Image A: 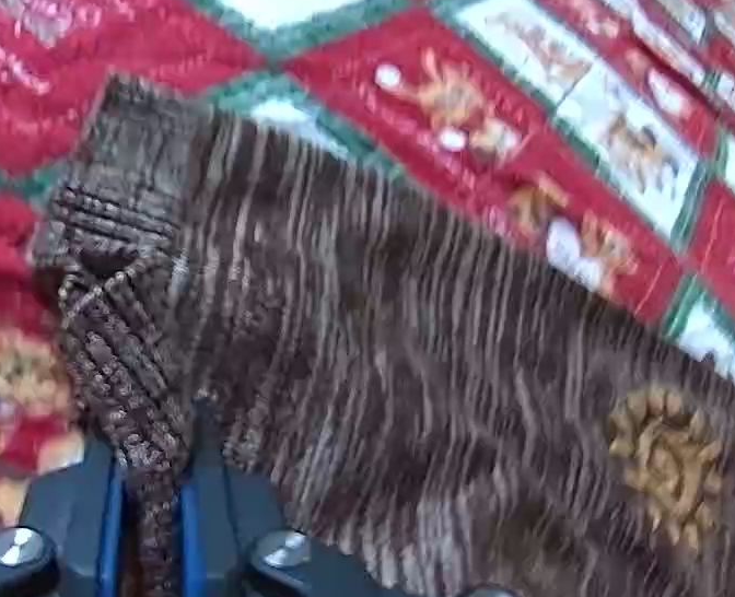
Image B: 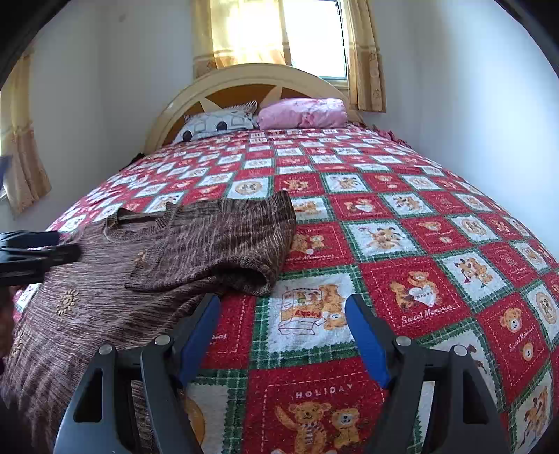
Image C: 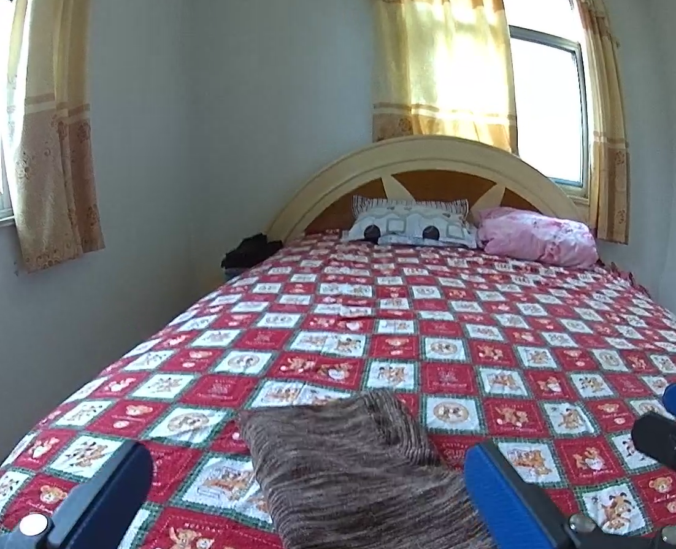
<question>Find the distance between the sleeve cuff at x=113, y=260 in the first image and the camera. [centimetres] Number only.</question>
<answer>12.0</answer>
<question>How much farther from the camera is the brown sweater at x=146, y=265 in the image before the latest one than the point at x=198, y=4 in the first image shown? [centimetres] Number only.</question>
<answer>3.4</answer>
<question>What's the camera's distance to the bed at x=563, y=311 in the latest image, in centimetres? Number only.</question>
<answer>87.9</answer>
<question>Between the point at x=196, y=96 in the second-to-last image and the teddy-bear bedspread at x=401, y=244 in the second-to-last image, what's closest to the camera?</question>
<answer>teddy-bear bedspread at x=401, y=244 in the second-to-last image</answer>
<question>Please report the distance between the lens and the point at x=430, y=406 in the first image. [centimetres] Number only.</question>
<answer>14.9</answer>
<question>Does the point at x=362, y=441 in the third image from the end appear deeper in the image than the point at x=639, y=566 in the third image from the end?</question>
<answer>No.</answer>
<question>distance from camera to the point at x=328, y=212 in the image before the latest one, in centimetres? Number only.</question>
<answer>30.8</answer>
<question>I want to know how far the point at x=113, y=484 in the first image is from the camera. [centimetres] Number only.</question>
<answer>9.0</answer>
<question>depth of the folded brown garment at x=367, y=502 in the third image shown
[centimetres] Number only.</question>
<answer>27.1</answer>
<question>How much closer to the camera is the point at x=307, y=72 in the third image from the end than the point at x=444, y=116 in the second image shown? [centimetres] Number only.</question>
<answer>93.9</answer>
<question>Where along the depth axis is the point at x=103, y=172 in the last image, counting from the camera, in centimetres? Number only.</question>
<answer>136.7</answer>
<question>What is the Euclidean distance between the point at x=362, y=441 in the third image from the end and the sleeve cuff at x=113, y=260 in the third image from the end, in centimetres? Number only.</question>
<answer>6.2</answer>
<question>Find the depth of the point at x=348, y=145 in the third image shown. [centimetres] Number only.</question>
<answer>197.3</answer>
